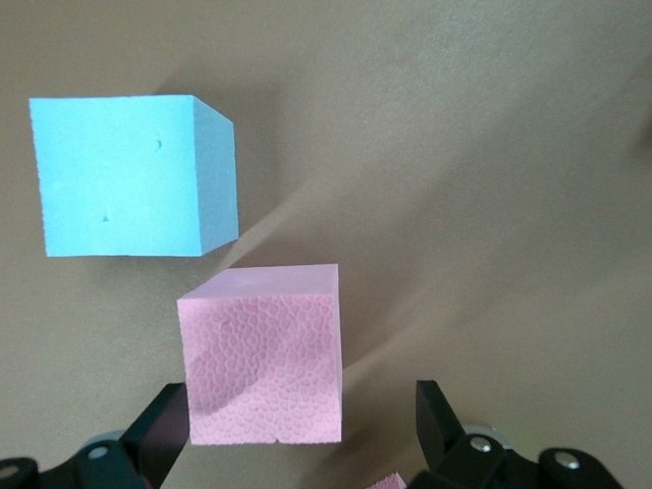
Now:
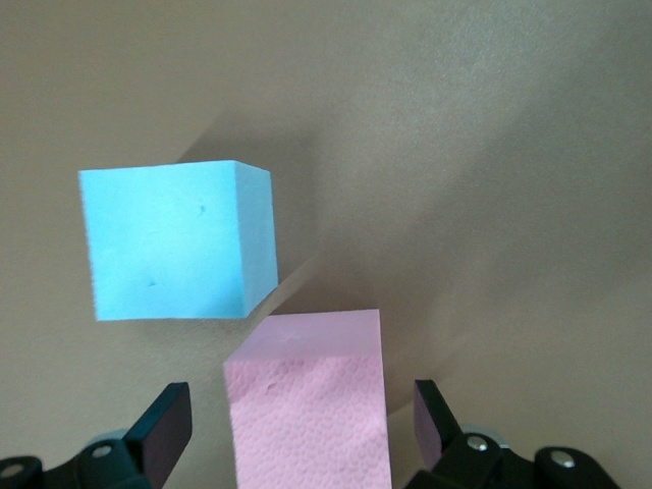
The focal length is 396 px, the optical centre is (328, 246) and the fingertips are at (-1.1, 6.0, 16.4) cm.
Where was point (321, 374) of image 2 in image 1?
[275, 311]
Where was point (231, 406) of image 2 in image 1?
[185, 344]
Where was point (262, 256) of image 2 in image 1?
[222, 202]
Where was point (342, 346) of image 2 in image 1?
[298, 288]
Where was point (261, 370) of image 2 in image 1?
[215, 307]
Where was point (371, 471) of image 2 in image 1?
[321, 408]
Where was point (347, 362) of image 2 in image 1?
[301, 300]
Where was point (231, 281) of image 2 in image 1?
[187, 218]
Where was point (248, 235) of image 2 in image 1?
[206, 176]
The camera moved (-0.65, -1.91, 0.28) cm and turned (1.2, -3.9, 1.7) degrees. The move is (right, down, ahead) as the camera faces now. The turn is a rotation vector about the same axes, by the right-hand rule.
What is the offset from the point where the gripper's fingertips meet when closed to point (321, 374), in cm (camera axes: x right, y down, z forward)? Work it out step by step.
Same point in image 1: (275, 311)
Lens distortion: small
Corrected for the turn = (275, 311) rotated by (-1.2, 3.9, -1.7) degrees = (304, 320)
Shift in y = 320 − 374 = -54 px
Pixels from centre = 320 − 246 = 74 px
Depth = (focal length × move down − pixels from centre × move ahead) / shift = (396 × (-1.91) − 74 × 0.28) / (-54) = (-756.36 − 20.72) / (-54) = -777.08 / (-54) = 14.4 cm
Right of the camera = (x − centre x) × depth / focal length = (321 − 328) × 14.4 / 396 = -0.3 cm
Down from the camera = (y − centre y) × depth / focal length = (374 − 246) × 14.4 / 396 = 4.7 cm
Offset = (right, down, depth) − fingertips = (-0.3, 4.7, 14.4) − (-1.1, 6.0, 16.4) = (0.8, -1.3, -2.0) cm
Between the fingers? maybe
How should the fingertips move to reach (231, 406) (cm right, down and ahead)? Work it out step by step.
Same point in image 1: (185, 344)
Lens distortion: small
Corrected for the turn = (185, 344) rotated by (-1.2, 3.9, -1.7) degrees = (217, 354)
Shift in y = 354 − 406 = -52 px
Pixels from centre = 354 − 246 = 108 px
Depth = (focal length × move down − pixels from centre × move ahead) / shift = (396 × (-1.91) − 108 × 0.28) / (-52) = (-756.36 − 30.24) / (-52) = -786.6 / (-52) = 15.1 cm
Right of the camera = (x − centre x) × depth / focal length = (231 − 328) × 15.1 / 396 = -3.7 cm
Down from the camera = (y − centre y) × depth / focal length = (406 − 246) × 15.1 / 396 = 6.1 cm
Offset = (right, down, depth) − fingertips = (-3.7, 6.1, 15.1) − (-1.1, 6.0, 16.4) = (-2.6, 0.1, -1.3) cm
Between the fingers? maybe
